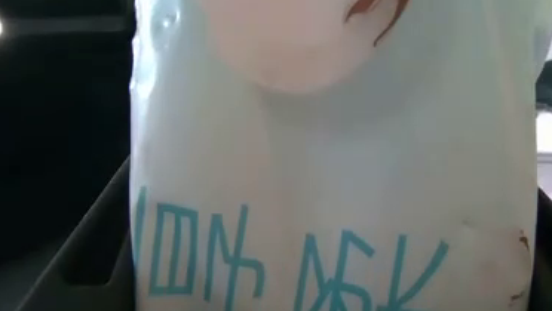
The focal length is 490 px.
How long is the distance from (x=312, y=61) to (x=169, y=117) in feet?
0.09

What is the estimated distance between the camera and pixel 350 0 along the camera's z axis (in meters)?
0.08

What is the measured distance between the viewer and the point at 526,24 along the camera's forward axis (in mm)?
80

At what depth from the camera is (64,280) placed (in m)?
0.08

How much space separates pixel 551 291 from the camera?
8.0 centimetres

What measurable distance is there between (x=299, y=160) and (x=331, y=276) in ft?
0.07

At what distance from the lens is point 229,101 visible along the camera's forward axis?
0.271 feet

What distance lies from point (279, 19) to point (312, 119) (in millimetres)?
18

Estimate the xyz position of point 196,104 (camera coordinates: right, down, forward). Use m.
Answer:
(-0.013, -0.009, 0.083)

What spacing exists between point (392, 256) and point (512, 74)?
36 mm

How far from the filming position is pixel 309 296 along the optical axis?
0.267 feet

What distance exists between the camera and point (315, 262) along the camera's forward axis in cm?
8.1

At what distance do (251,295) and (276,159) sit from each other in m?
0.02

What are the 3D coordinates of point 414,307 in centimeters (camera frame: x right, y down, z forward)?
(2.3, 2.5, 8.0)

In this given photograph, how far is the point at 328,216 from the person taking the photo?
81 millimetres

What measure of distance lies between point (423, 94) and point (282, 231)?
33 millimetres

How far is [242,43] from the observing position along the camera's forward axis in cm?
8.2

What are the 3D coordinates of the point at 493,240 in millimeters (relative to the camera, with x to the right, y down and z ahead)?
(36, 14, 79)
